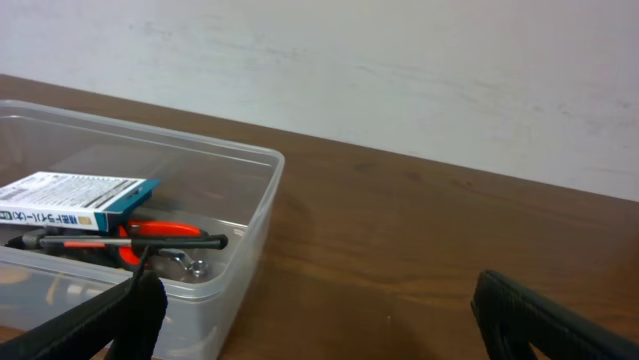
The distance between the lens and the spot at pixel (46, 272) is 197 mm.
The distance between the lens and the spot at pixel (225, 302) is 223 mm.
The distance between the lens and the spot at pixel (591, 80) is 494 mm.
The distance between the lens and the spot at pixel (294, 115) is 584 mm.
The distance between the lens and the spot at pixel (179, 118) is 599 mm.
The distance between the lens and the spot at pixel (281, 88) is 562 mm.
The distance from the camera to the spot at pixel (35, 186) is 318 mm.
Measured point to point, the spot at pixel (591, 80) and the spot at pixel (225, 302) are 605 mm apart.
